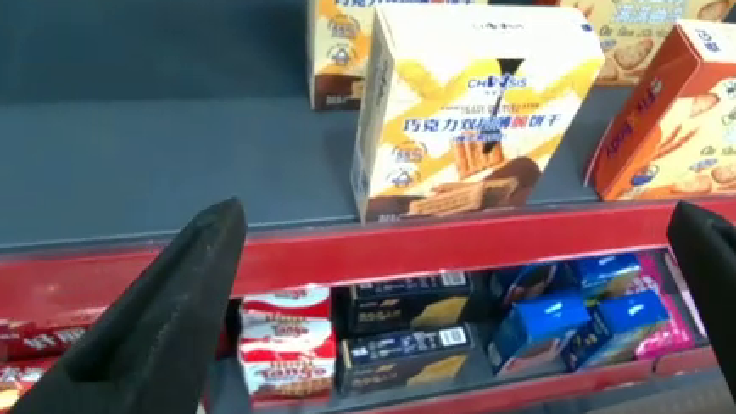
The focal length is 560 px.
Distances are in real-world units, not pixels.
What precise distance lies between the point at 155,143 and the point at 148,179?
3.0 centimetres

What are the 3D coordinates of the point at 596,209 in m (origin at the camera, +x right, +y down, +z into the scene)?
(0.158, 0.002, 0.371)

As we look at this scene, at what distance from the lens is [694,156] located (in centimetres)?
34.9

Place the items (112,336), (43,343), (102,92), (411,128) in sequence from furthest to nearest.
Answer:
(43,343), (102,92), (411,128), (112,336)

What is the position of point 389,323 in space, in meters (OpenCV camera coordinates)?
(0.026, 0.142, 0.673)

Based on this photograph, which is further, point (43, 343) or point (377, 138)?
point (43, 343)

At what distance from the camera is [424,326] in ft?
2.353

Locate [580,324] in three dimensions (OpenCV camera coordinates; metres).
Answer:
(0.261, 0.145, 0.653)

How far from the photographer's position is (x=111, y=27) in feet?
1.396

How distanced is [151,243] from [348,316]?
0.338 meters

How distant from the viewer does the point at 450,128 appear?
28.1 cm

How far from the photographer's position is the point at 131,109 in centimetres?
38.2

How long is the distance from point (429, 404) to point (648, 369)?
0.379 m

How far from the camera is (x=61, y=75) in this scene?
0.392m

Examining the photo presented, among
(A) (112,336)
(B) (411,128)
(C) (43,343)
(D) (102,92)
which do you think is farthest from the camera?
(C) (43,343)

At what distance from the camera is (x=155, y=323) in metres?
0.086

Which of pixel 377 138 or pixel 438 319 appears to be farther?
pixel 438 319

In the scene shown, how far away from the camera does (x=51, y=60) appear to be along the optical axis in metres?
0.400

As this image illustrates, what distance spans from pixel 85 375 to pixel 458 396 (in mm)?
667

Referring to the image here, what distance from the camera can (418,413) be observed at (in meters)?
0.686

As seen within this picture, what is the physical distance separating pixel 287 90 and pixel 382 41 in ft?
0.544

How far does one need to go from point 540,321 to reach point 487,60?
18.08 inches
